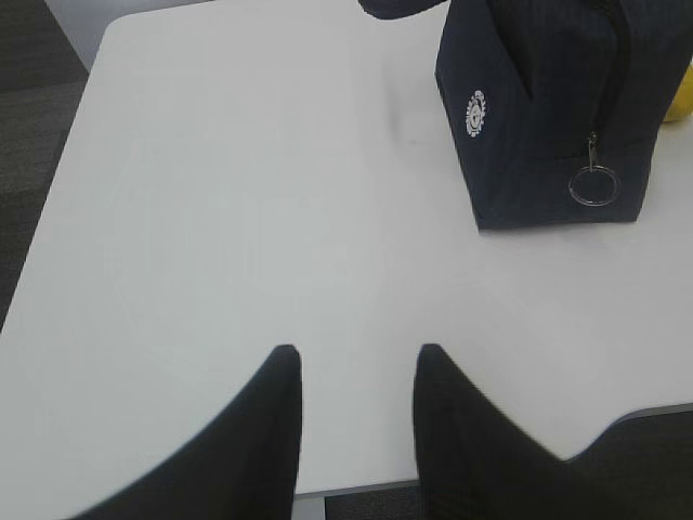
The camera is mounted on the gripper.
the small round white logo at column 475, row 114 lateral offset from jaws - 7.7 centimeters to the right.
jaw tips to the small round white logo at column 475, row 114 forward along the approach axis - 25.0 centimeters.
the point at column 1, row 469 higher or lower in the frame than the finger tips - Lower.
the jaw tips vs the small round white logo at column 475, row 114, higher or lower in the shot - Lower.
